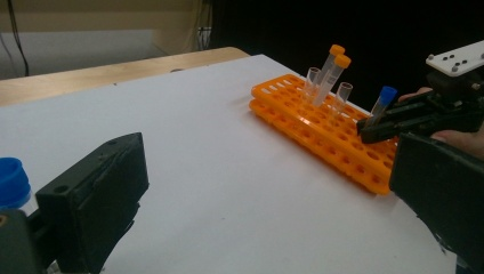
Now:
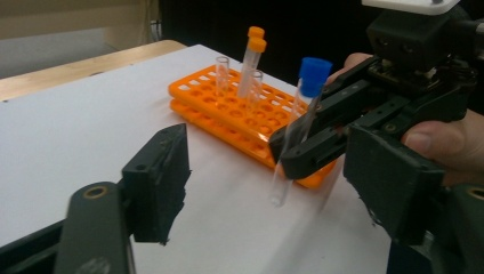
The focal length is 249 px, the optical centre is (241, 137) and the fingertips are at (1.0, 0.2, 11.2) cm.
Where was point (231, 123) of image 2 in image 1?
[309, 127]
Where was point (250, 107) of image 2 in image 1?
[325, 116]
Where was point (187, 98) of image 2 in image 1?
[269, 100]
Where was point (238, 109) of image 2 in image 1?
[316, 115]
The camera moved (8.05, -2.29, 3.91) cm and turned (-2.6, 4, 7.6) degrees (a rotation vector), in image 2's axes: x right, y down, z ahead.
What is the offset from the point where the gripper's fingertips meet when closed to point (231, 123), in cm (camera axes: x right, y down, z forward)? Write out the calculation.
Match in image 1: (309, 127)
Lens distortion: small
Without the rotation = (309, 127) rotated by (2.6, -4, -7.6) degrees = (288, 108)
Parallax in x = 288 - 231 = 57 px
Pixels from centre = 288 - 241 = 47 px
Depth = (focal length × move right - pixels from centre × move ahead) / parallax = (249 × 8.05 - 47 × 3.91) / 57 = (2004.45 - 183.77) / 57 = 1820.68 / 57 = 31.9 cm
Right of the camera ≈ -1.4 cm
Down from the camera ≈ -1.7 cm
From the fingertips = (right, down, depth) - fingertips = (-1.4, -1.7, 31.9) - (1.0, 0.2, 11.2) = (-2.4, -1.9, 20.7) cm
Is that point where the fingertips would close? no
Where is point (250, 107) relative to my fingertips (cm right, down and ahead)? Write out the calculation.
Match in image 1: (325, 116)
Lens distortion: small
Without the rotation = (325, 116) rotated by (2.6, -4, -7.6) degrees = (302, 95)
Parallax in x = 302 - 250 = 52 px
Pixels from centre = 302 - 241 = 61 px
Depth = (focal length × move right - pixels from centre × move ahead) / parallax = (249 × 8.05 - 61 × 3.91) / 52 = (2004.45 - 238.51) / 52 = 1765.94 / 52 = 34.0 cm
Right of the camera = (x - centre x) × depth / focal length = (250 - 241) × 34.0 / 249 = 1.2 cm
Down from the camera = (y - centre y) × depth / focal length = (107 - 137) × 34.0 / 249 = -4.1 cm
From the fingertips = (right, down, depth) - fingertips = (1.2, -4.1, 34.0) - (1.0, 0.2, 11.2) = (0.2, -4.3, 22.8) cm
Is that point where the fingertips would close? no
